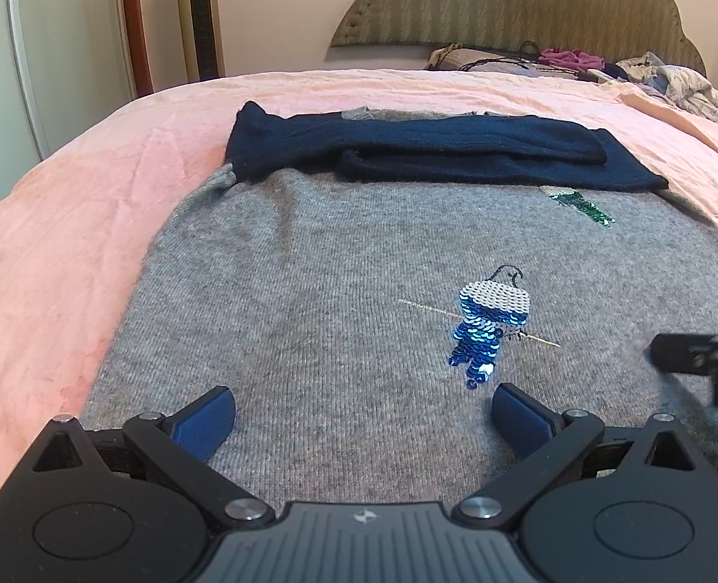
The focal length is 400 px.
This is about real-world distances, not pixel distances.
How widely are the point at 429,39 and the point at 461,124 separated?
1.296 metres

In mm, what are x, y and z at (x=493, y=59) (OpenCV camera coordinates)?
(443, -773, 1118)

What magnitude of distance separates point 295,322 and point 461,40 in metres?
1.592

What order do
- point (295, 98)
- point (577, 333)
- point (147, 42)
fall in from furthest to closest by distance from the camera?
point (147, 42)
point (295, 98)
point (577, 333)

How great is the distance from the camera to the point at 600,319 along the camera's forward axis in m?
0.164

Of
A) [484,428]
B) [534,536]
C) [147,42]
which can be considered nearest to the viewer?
[534,536]

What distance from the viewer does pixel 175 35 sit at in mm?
1135

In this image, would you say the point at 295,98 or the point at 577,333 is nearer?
the point at 577,333

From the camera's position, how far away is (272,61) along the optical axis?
129.5 cm

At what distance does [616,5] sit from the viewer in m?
1.198

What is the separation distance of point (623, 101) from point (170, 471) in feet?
2.852

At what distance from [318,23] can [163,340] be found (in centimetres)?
147.3

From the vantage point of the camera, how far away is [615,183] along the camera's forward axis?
0.901 feet

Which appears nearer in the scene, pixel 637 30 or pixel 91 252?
pixel 91 252

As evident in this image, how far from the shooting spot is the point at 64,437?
7.5 centimetres

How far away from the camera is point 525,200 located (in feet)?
0.825

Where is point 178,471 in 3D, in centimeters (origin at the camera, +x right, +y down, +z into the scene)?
(-3.6, 3.6, 6.9)

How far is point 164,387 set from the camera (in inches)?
5.46

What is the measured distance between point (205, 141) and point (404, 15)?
1.302 metres

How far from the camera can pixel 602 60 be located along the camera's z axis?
127.6cm

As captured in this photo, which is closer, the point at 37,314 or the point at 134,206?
the point at 37,314

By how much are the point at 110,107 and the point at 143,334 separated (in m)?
1.322

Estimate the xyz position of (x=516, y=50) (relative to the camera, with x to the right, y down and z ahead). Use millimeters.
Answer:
(653, -1010, 1365)
